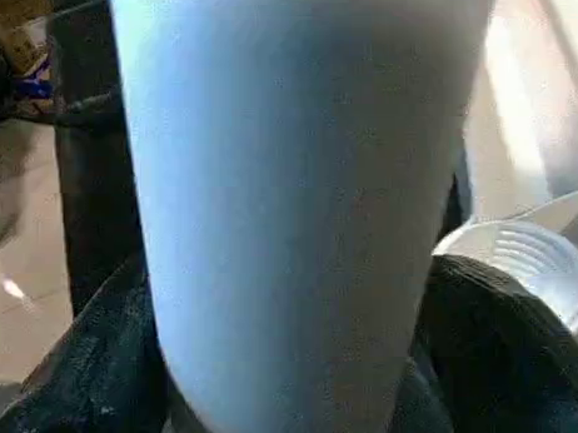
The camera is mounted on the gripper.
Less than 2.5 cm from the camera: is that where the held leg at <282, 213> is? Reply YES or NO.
NO
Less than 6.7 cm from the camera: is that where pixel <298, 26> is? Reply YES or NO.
YES
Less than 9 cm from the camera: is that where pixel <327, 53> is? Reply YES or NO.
YES
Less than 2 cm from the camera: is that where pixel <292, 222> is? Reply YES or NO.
NO
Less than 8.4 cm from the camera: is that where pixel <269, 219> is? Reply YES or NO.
YES
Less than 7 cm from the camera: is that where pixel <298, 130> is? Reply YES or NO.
YES
